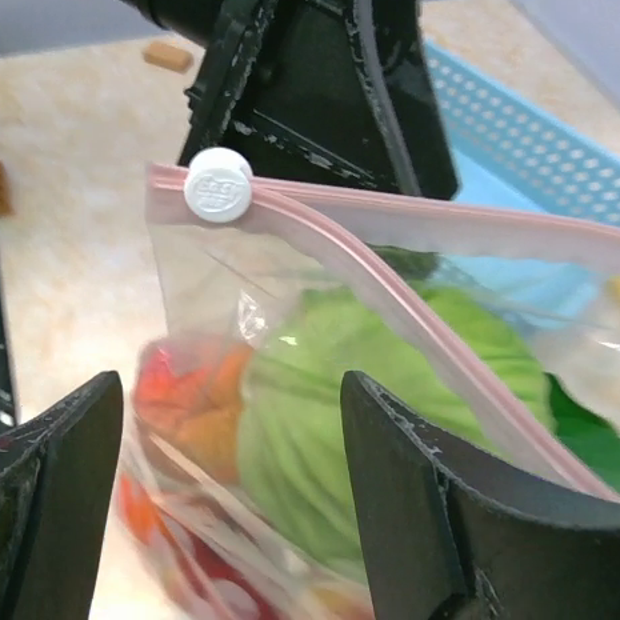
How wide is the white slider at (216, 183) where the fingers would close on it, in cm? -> About 1.6 cm.
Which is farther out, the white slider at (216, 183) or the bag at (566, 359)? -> The bag.
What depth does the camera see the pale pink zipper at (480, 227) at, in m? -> About 0.169 m.
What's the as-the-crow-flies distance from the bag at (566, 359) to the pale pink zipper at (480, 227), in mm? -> About 373 mm.
